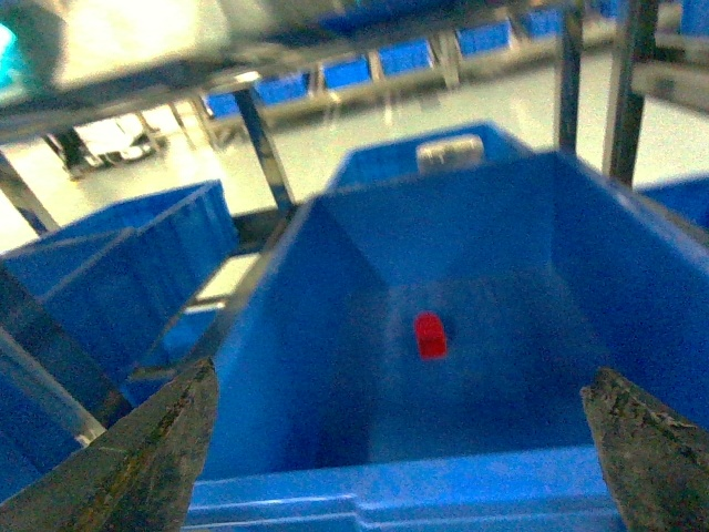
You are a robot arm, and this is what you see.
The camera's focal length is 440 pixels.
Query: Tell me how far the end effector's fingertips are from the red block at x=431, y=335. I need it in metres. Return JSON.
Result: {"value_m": 0.430}
